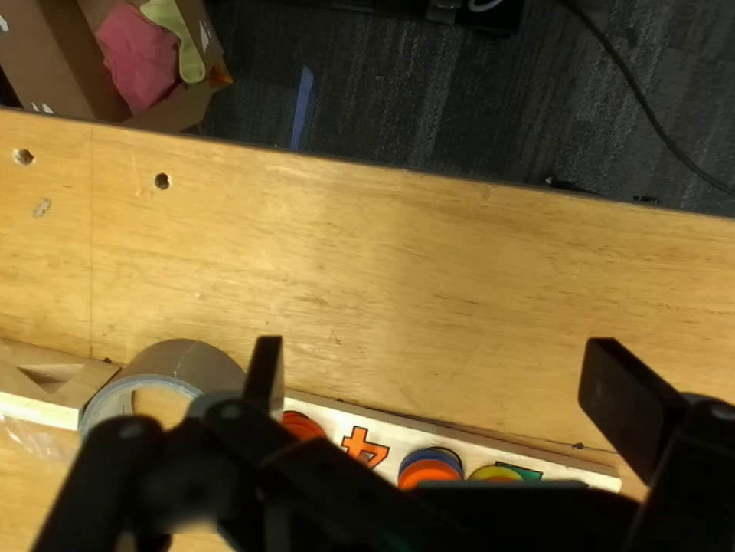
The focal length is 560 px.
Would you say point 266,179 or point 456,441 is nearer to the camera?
point 266,179

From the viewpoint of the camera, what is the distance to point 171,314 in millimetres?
329

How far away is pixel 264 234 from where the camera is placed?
0.313 metres

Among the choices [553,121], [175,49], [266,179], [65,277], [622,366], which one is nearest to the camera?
[622,366]

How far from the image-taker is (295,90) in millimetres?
1155

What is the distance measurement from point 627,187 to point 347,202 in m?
1.049

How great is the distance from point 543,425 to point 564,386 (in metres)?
0.028

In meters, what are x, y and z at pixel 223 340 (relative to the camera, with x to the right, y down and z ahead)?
(-0.087, 0.039, 0.332)

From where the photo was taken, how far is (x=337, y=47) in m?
1.123

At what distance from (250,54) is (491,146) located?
20.74 inches

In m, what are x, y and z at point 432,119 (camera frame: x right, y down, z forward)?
(0.132, -0.318, 1.160)

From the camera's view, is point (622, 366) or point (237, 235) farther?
point (237, 235)

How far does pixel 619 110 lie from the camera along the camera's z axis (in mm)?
1149

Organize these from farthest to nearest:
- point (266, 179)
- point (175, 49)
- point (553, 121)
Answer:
point (553, 121) > point (175, 49) > point (266, 179)

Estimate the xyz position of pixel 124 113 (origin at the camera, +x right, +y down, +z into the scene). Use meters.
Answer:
(-0.465, -0.312, 1.047)

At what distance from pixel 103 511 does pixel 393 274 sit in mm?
242

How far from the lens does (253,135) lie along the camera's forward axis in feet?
3.907

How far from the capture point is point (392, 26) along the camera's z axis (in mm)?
1107

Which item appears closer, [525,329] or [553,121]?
[525,329]

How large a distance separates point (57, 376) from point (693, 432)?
0.319 m

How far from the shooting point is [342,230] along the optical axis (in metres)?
0.311

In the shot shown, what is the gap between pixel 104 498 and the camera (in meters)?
0.086

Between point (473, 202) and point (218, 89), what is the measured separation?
0.900 m
